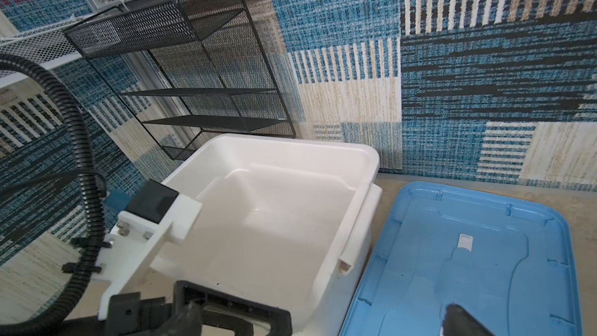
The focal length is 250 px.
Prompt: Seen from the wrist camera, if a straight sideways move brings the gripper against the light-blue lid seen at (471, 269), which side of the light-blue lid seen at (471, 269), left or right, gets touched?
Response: left

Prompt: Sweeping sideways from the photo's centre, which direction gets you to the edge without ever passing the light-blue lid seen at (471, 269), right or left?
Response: left

